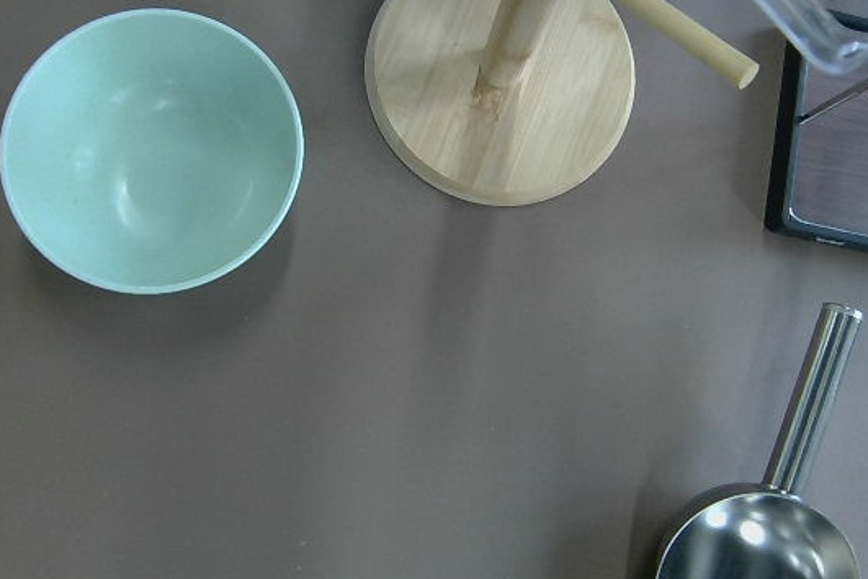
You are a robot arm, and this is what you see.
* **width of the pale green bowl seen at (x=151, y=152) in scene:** 5.3 inches
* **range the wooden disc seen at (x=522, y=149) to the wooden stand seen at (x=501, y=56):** 2.1 inches
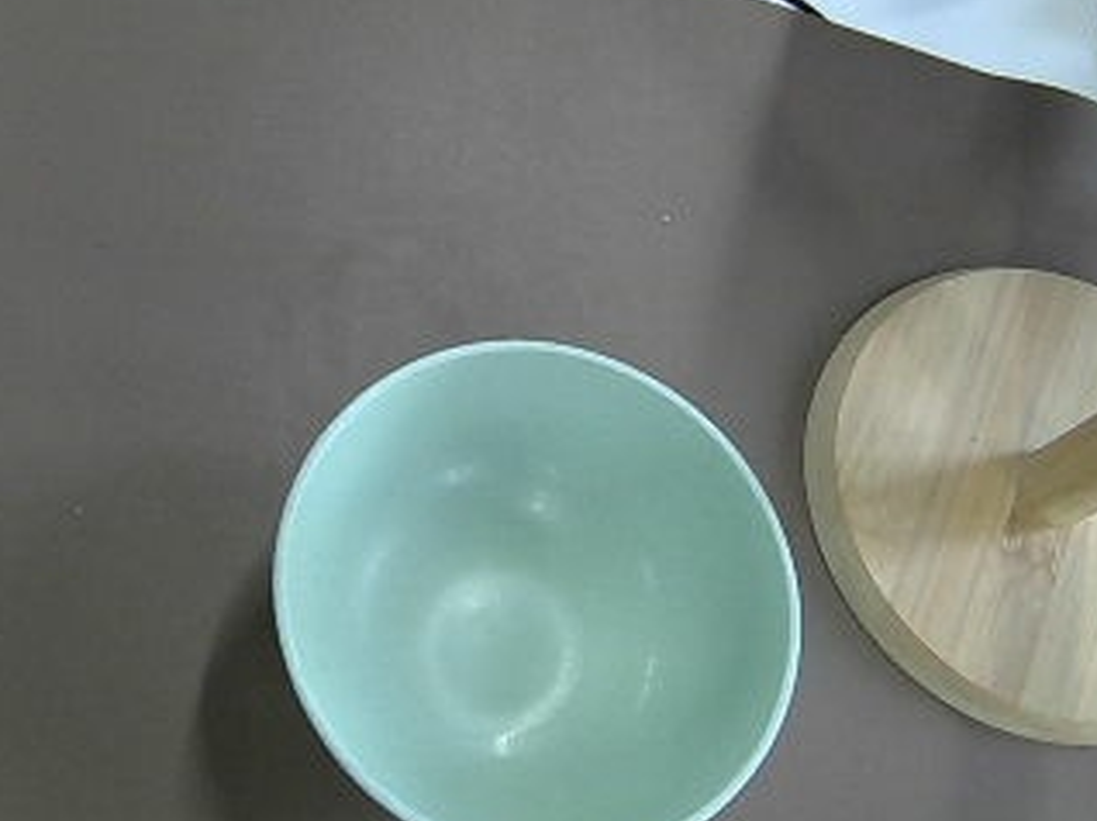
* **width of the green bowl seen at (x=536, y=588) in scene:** 5.3 inches
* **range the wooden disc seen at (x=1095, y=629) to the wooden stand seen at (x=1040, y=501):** 1.6 inches
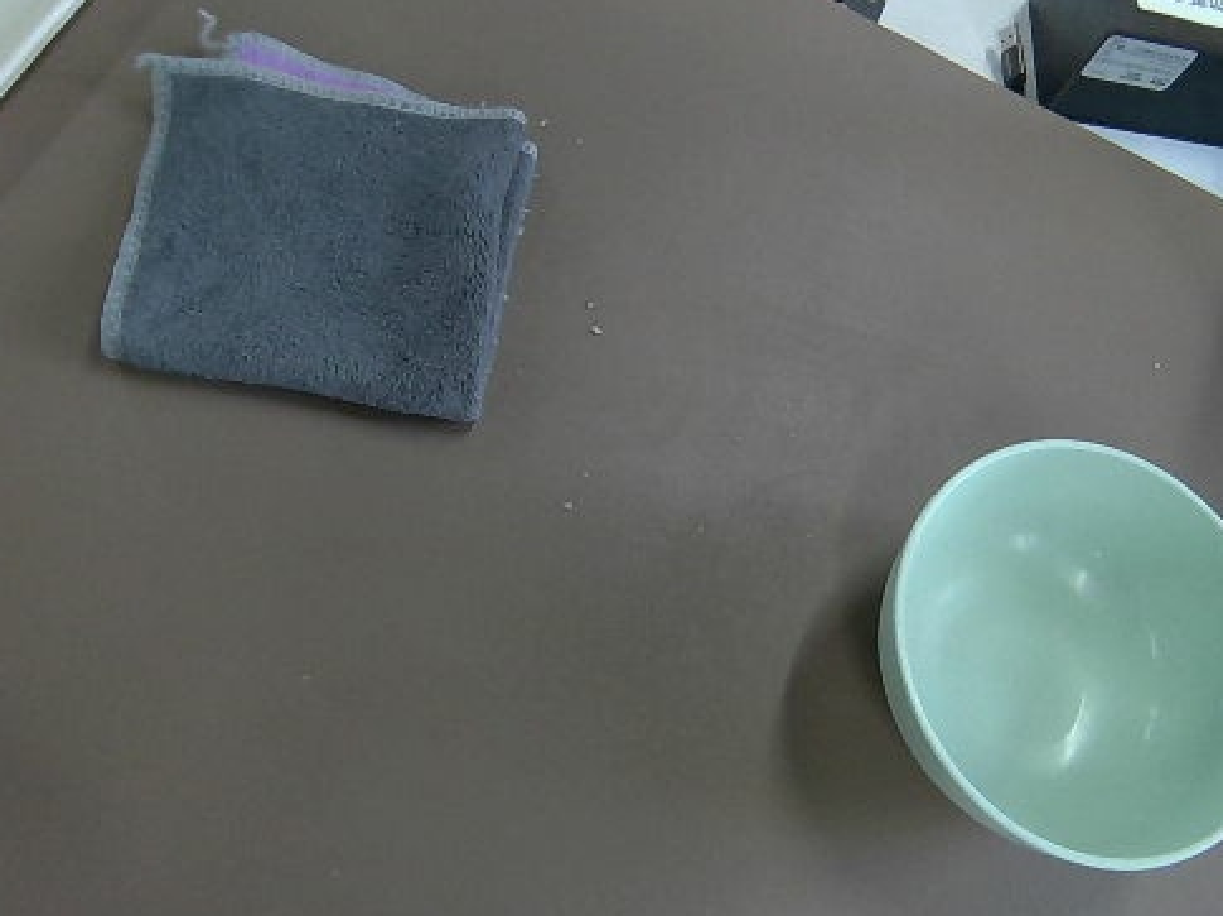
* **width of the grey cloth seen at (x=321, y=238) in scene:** 4.9 inches
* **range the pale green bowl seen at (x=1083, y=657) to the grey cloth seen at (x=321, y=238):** 11.8 inches
